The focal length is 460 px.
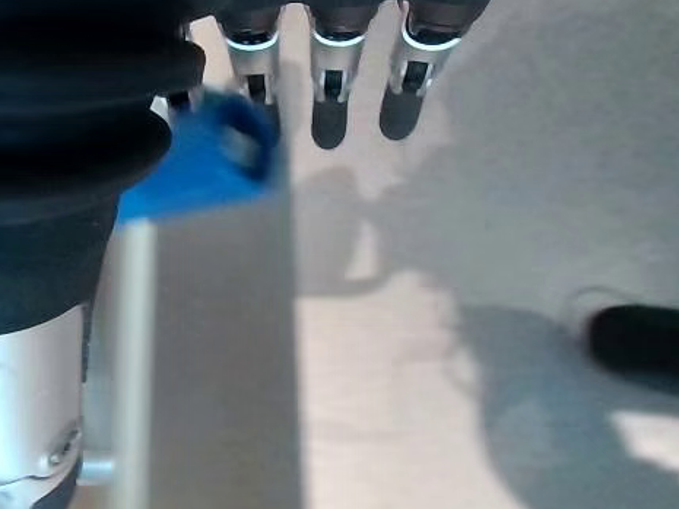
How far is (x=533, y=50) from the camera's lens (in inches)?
20.41

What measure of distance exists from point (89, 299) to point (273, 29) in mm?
97

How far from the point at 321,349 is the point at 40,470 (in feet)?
1.500

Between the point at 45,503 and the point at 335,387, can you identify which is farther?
the point at 335,387

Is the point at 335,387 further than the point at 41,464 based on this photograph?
Yes

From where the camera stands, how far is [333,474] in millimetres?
515

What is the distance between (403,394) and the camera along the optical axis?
1.640ft

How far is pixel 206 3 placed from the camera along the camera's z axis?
6.1 centimetres

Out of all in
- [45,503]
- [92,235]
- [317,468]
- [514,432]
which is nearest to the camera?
[92,235]

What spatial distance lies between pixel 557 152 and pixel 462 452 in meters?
0.309

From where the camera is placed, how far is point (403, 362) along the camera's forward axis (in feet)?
1.659

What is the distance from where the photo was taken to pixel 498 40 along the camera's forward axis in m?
0.537

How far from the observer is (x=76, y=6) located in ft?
0.162

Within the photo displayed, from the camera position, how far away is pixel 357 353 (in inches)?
20.76

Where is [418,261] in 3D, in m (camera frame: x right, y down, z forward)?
(0.084, 0.007, 0.521)

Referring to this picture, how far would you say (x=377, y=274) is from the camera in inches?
21.11

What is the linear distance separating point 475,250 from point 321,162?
8.69 inches

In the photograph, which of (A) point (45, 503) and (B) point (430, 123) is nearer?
(A) point (45, 503)

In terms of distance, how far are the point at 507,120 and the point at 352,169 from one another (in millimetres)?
176

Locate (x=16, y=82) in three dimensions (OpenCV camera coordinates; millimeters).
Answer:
(-37, -20, 48)

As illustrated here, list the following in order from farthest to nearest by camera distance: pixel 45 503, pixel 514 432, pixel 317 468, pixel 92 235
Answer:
pixel 317 468
pixel 514 432
pixel 45 503
pixel 92 235

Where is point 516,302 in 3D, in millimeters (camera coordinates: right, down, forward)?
(168, 46, 477)

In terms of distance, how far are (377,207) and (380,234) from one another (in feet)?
0.107
